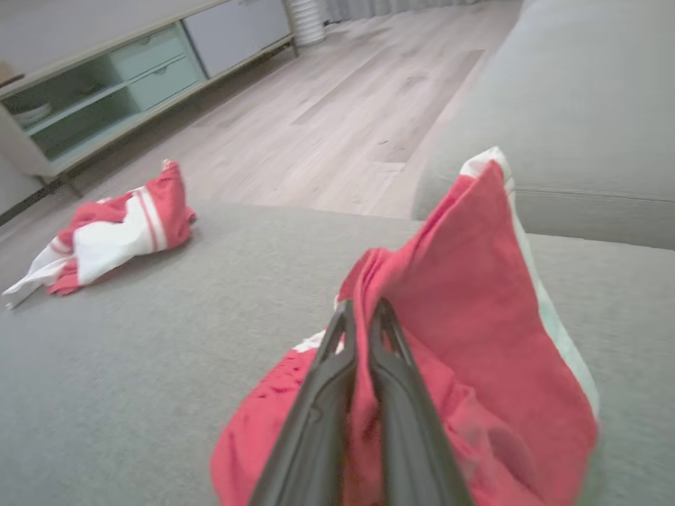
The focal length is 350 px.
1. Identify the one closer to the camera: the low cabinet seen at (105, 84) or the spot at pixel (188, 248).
The spot at pixel (188, 248)
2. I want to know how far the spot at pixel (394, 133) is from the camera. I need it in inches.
55.1 in
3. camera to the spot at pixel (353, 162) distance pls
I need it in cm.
130.7 cm
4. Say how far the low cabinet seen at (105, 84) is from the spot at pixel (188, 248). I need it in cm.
200.0 cm
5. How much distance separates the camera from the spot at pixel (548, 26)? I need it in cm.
75.3 cm
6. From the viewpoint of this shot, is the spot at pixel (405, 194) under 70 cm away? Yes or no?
No
